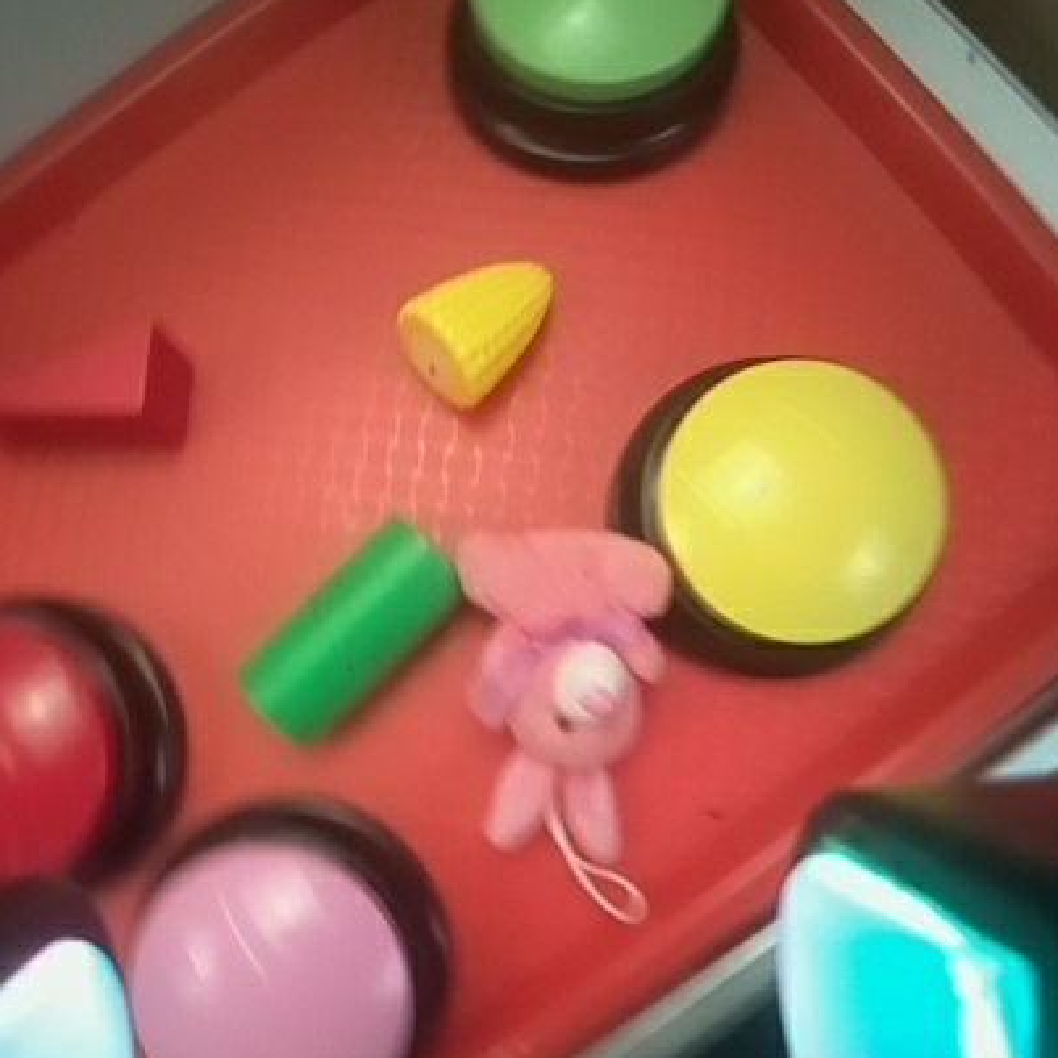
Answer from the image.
Between the green button at pixel (x=588, y=40) and the red tray at pixel (x=277, y=180), the one that lies farther from the camera is the red tray.
The yellow button at pixel (x=798, y=488) has a width of 7.5 centimetres.
